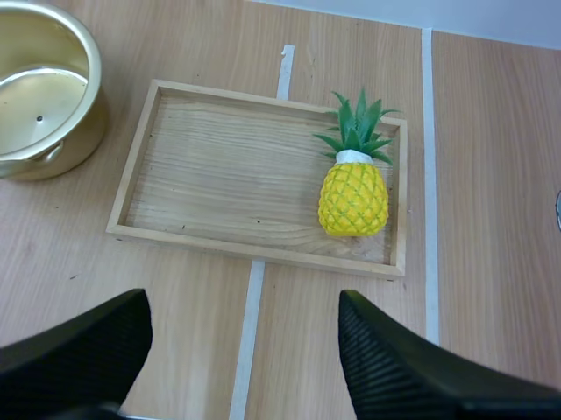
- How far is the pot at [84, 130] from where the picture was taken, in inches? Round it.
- about 12in
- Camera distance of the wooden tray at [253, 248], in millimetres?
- about 294mm
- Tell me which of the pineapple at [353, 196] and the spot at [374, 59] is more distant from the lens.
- the spot at [374, 59]
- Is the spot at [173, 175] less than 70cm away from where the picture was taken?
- yes
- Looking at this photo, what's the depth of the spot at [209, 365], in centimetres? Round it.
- about 28cm
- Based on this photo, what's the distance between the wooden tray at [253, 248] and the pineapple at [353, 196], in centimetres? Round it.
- about 10cm
